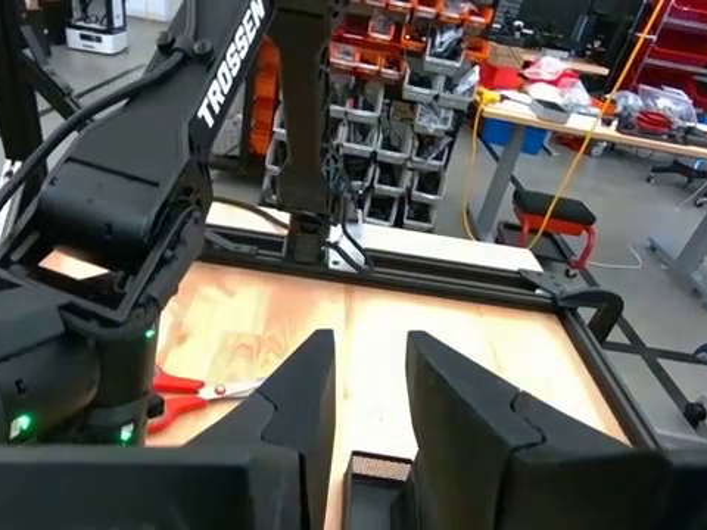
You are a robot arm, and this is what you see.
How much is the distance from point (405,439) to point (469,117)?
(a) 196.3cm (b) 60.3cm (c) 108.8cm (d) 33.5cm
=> (a) 196.3cm
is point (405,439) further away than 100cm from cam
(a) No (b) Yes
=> (a) No
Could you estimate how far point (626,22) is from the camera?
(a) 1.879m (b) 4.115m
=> (b) 4.115m
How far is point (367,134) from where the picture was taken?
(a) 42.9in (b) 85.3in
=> (b) 85.3in
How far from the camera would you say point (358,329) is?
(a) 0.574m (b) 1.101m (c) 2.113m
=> (a) 0.574m
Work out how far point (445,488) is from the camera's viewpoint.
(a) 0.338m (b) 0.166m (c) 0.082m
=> (c) 0.082m
